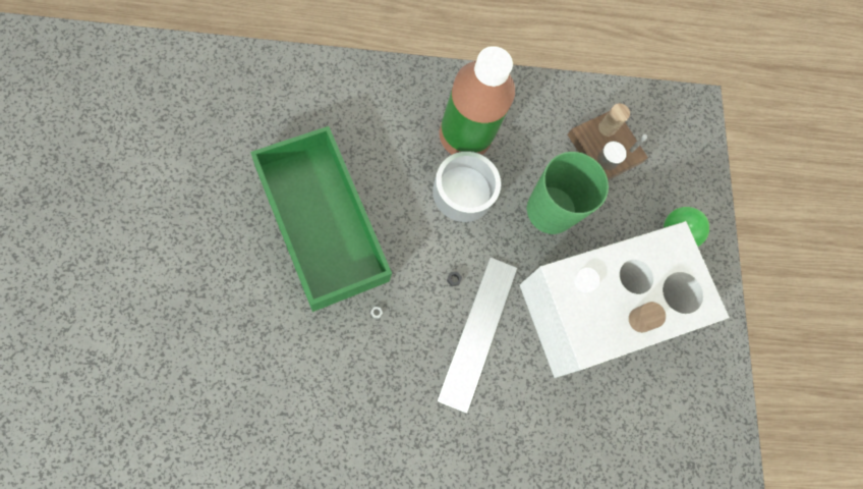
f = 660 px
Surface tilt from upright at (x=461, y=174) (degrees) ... 90
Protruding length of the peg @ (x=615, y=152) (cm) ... 2
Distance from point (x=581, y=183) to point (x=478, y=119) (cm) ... 13
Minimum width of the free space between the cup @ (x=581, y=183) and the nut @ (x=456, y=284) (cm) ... 9
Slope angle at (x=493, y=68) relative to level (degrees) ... 0
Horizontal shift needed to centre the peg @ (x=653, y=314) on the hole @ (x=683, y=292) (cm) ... 5
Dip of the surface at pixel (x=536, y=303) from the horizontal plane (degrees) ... 90
